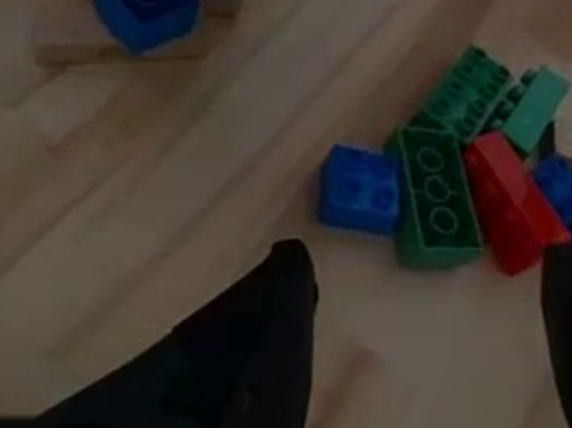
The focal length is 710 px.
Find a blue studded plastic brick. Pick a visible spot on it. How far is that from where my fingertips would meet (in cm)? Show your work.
Where the fingertips would meet: at (435, 282), depth ≈ 11.0 cm
Blue studded plastic brick: at (357, 194), depth ≈ 31.0 cm
Forward = object depth − fingertip depth = 31.0 − 11.0 = 20.0 cm
Right of the fingertips ≈ -1.6 cm
Down from the fingertips ≈ -0.3 cm
Straight-line distance = √(forward² + right² + down²) = √(20.0² + (-1.6)² + (-0.3)²) = 20.1 cm
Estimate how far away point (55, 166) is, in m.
0.288
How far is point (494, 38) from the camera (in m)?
0.434
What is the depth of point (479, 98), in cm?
36.8
